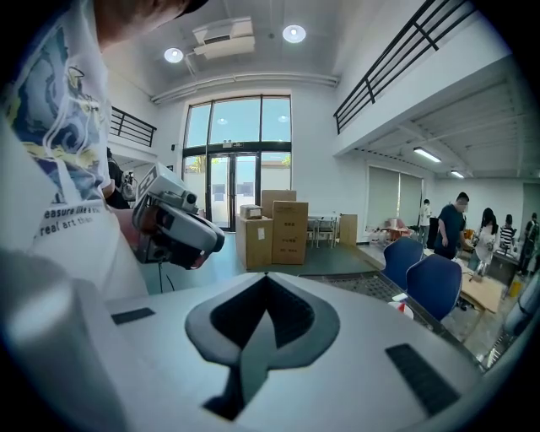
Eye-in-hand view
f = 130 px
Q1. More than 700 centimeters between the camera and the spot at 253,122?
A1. no

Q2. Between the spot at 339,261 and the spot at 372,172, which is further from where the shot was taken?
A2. the spot at 372,172

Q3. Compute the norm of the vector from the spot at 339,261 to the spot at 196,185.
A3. roughly 456 centimeters

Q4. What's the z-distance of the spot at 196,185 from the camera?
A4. roughly 386 centimeters

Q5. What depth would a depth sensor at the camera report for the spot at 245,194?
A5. roughly 388 centimeters

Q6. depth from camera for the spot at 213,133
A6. roughly 364 centimeters

